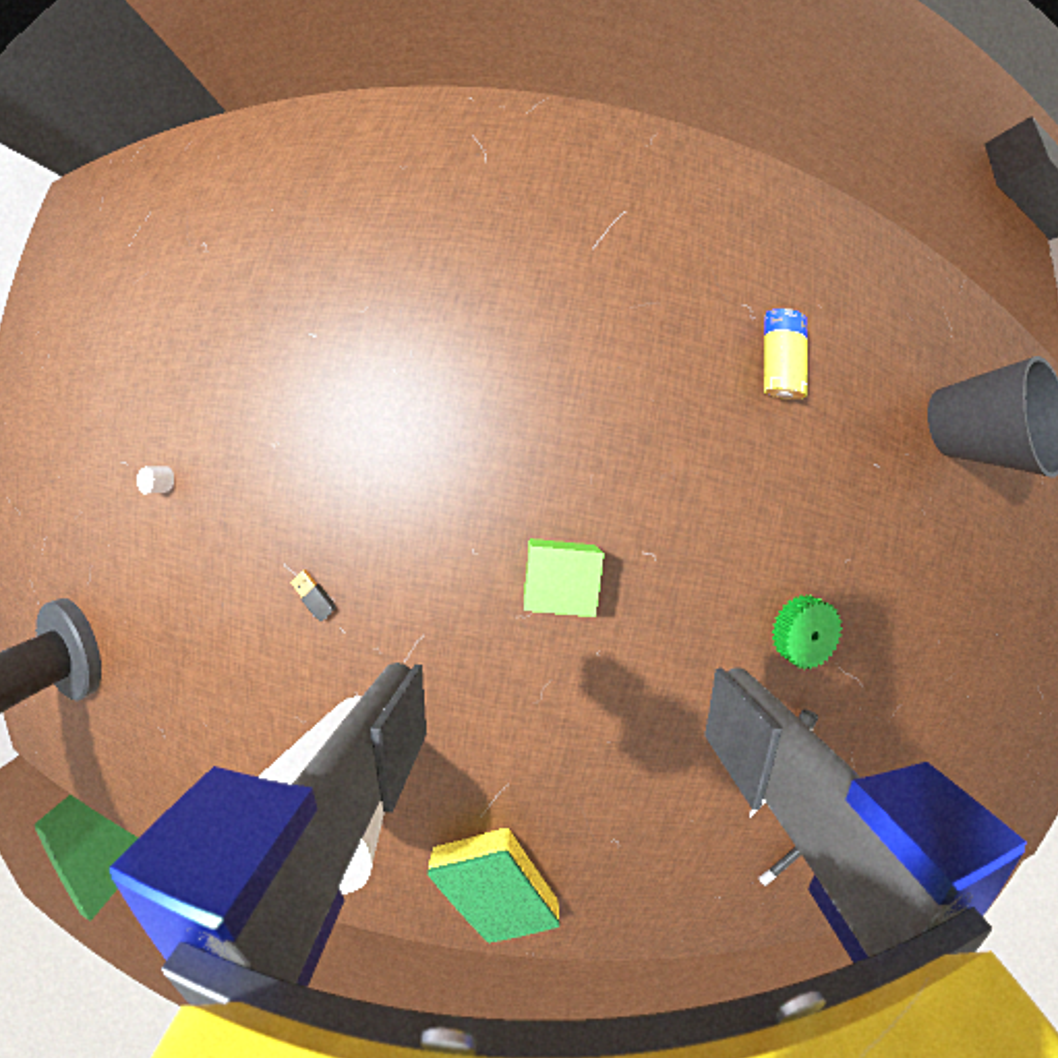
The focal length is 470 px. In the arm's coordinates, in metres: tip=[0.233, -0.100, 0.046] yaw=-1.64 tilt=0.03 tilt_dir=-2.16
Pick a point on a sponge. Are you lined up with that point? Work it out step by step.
Sponge: at (493, 887)
Where the gripper would land: (549, 601)
Offset right in the image ≈ -0.031 m
Offset up in the image ≈ -0.210 m
Image right, in the arm's axes = (cos(yaw), sin(yaw)) = (cos(-1.64), sin(-1.64)) = (-0.069, -0.998)
Image up, in the arm's axes = (-sin(yaw), cos(yaw)) = (0.998, -0.069)
Move = offset right × image right + offset up × image up = -0.031 × (-0.069, -0.998) + (-0.210) × (0.998, -0.069) = (-0.207, 0.045) m
New position = tip + move = (0.233, -0.100) + (-0.207, 0.045) = (0.026, -0.055) m
Length of the move = √((-0.207)² + 0.045²) = 0.212 m
Lined up (within 0.02 m)? 0.212 ≥ 0.02, so no
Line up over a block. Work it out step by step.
Block: at (562, 578)
Where the gripper would land: (549, 601)
Offset right in the image ≈ 0.006 m
Offset up in the image ≈ 0.011 m
Image right, in the arm's axes = (cos(yaw), sin(yaw)) = (cos(-1.64), sin(-1.64)) = (-0.069, -0.998)
Image up, in the arm's axes = (-sin(yaw), cos(yaw)) = (0.998, -0.069)
Move = offset right × image right + offset up × image up = 0.006 × (-0.069, -0.998) + 0.011 × (0.998, -0.069) = (0.011, -0.007) m
New position = tip + move = (0.233, -0.100) + (0.011, -0.007) = (0.244, -0.107) m
Length of the move = √(0.011² + (-0.007)²) = 0.013 m
Lined up already (within 0.02 m)? 0.013 < 0.02, so yes
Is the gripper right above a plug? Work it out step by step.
Plug: at (313, 595)
Where the gripper would land: (549, 601)
Offset right in the image ≈ -0.137 m
Offset up in the image ≈ -0.007 m
Image right, in the arm's axes = (cos(yaw), sin(yaw)) = (cos(-1.64), sin(-1.64)) = (-0.069, -0.998)
Image up, in the arm's axes = (-sin(yaw), cos(yaw)) = (0.998, -0.069)
Move = offset right × image right + offset up × image up = -0.137 × (-0.069, -0.998) + (-0.007) × (0.998, -0.069) = (0.002, 0.137) m
New position = tip + move = (0.233, -0.100) + (0.002, 0.137) = (0.235, 0.037) m
Length of the move = √(0.002² + 0.137²) = 0.137 m
Lined up (within 0.02 m)? 0.137 ≥ 0.02, so no
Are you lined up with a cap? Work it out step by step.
Cap: at (156, 479)
Where the gripper would land: (549, 601)
Offset right in the image ≈ -0.252 m
Offset up in the image ≈ 0.067 m
Image right, in the arm's axes = (cos(yaw), sin(yaw)) = (cos(-1.64), sin(-1.64)) = (-0.069, -0.998)
Image up, in the arm's axes = (-sin(yaw), cos(yaw)) = (0.998, -0.069)
Move = offset right × image right + offset up × image up = -0.252 × (-0.069, -0.998) + 0.067 × (0.998, -0.069) = (0.084, 0.247) m
New position = tip + move = (0.233, -0.100) + (0.084, 0.247) = (0.317, 0.147) m
Length of the move = √(0.084² + 0.247²) = 0.261 m
Lined up (within 0.02 m)? 0.261 ≥ 0.02, so no
